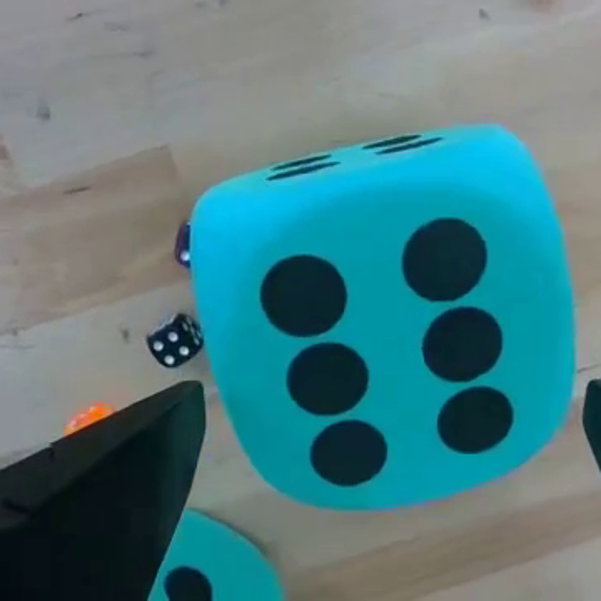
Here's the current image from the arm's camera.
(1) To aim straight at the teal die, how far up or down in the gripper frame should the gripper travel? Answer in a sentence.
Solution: You need 2 cm up.
